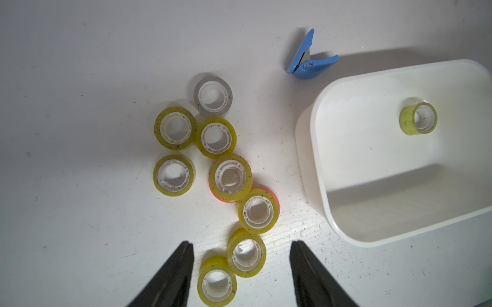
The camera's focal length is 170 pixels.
In gripper-forward terms, how far away is the blue clip seen at column 305, row 67 from the tips? Tell me briefly.
17.8 centimeters or so.
In this wrist-cam shot, is the blue clip seen at column 305, row 67 on the left or the right side of the fingers? Tell me briefly.
Looks like right.
For a straight-on approach to the tape roll seen at column 246, row 250, what lateral and vertical repositioning does the gripper need first? Tell me briefly.
Roughly 0.4 centimeters to the right and 12.1 centimeters down.
